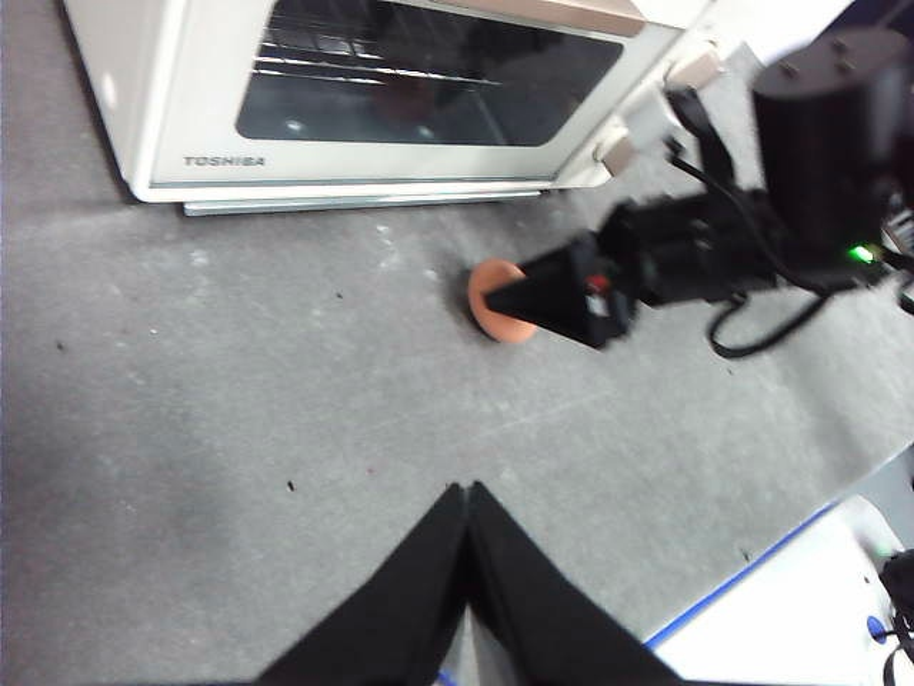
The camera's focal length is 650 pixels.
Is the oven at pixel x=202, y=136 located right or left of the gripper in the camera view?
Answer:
left
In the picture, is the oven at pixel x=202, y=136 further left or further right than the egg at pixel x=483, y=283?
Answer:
left
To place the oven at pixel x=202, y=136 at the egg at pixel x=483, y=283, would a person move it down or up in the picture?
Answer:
down
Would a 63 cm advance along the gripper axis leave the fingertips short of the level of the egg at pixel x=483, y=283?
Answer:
no
